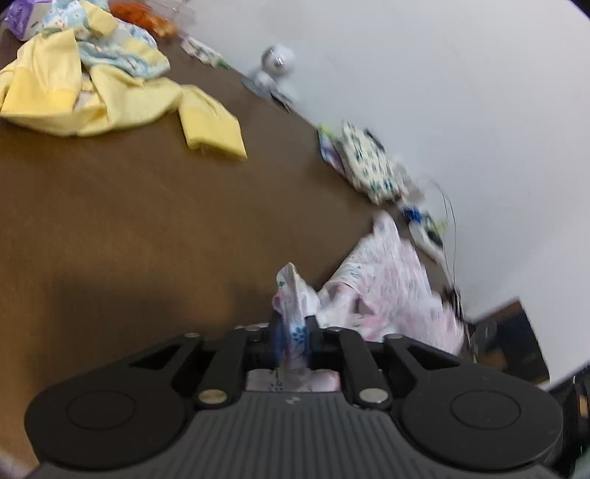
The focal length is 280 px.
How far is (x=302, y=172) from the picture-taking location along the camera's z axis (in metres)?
0.466

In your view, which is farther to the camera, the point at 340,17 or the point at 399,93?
the point at 399,93

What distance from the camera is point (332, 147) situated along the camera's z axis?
60.5 centimetres

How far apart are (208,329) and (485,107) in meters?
0.891

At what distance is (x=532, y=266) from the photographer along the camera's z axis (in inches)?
39.40

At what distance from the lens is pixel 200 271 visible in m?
0.218

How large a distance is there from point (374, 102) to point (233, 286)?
2.178ft

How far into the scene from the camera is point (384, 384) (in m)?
0.064

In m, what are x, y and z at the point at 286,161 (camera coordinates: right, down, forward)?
(-0.017, -0.143, 0.453)

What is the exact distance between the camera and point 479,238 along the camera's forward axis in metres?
0.927

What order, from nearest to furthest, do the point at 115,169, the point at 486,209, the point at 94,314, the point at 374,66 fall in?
the point at 94,314 → the point at 115,169 → the point at 374,66 → the point at 486,209

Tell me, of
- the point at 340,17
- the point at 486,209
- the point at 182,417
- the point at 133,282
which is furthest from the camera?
the point at 486,209

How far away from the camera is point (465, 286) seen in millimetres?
1107

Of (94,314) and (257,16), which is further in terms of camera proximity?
(257,16)

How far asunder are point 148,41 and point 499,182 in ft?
3.445

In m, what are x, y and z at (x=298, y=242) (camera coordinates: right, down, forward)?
(0.002, -0.006, 0.336)

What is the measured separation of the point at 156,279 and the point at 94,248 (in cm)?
5.3

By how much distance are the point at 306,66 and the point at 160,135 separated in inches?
20.25

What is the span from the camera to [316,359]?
100 millimetres

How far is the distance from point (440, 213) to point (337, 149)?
0.514m

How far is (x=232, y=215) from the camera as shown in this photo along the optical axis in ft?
0.936

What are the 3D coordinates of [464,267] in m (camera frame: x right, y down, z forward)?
(0.720, 0.089, 1.035)
